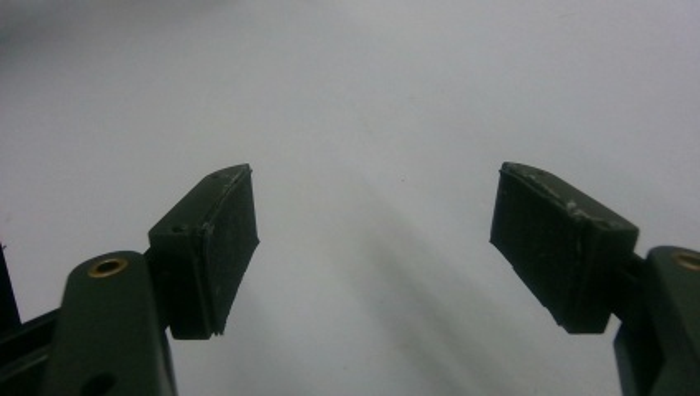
> Say the depth of the spot at x=449, y=327. Measure in centimetres.
14.7 centimetres
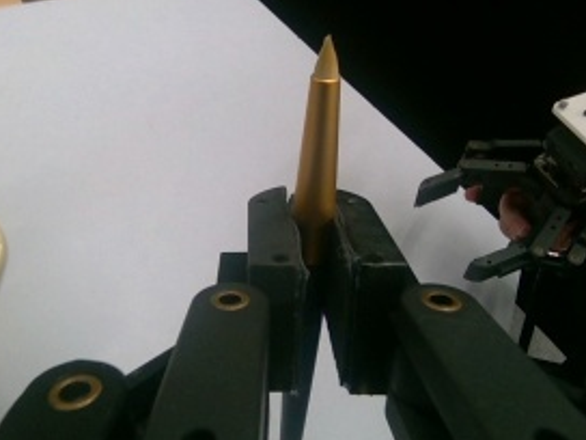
> Say the depth of the spot at x=169, y=275. Measure in centimetres.
29.2 centimetres
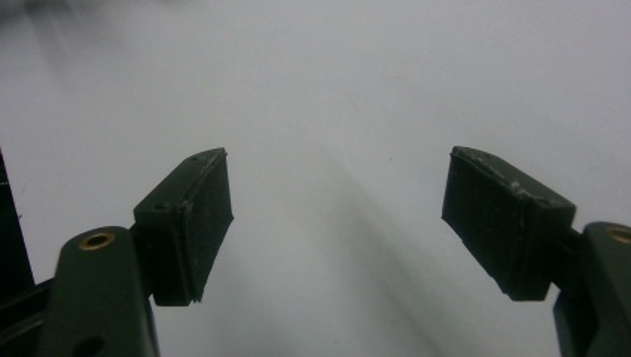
> Say the depth of the spot at x=256, y=149. Measure in centimetres.
19.3 centimetres
